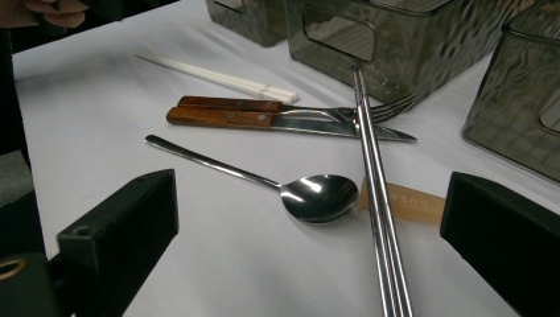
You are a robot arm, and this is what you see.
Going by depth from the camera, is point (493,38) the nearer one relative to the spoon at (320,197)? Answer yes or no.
no

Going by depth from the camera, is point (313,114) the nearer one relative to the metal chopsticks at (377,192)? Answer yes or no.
no

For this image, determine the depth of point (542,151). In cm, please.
16.6 cm

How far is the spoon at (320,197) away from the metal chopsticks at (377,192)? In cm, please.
3.1 cm

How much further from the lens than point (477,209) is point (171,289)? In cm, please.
7.8 cm

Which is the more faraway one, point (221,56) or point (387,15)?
point (221,56)

